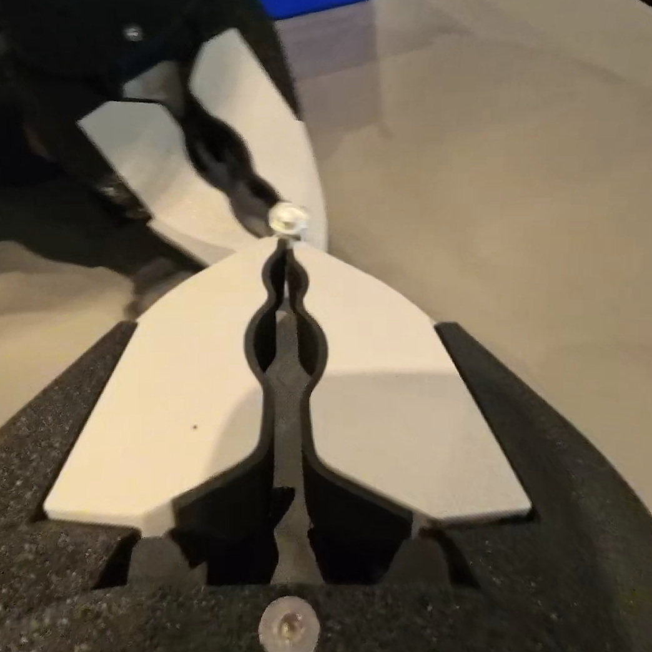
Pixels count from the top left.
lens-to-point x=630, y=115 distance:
29.2 cm
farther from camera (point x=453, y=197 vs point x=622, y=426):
point x=453, y=197
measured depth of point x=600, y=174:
26.1 cm
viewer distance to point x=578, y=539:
6.5 cm
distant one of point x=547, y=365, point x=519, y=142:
point x=519, y=142
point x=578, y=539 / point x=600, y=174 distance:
24.7 cm
